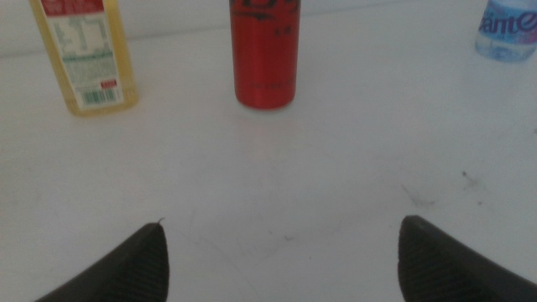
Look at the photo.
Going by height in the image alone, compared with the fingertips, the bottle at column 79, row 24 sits higher.
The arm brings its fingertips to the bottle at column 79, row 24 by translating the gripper 14 centimetres to the left, 6 centimetres up and 20 centimetres forward.
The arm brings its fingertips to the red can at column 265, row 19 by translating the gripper 1 centimetre to the left, 6 centimetres up and 20 centimetres forward.
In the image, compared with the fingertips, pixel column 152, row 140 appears higher.
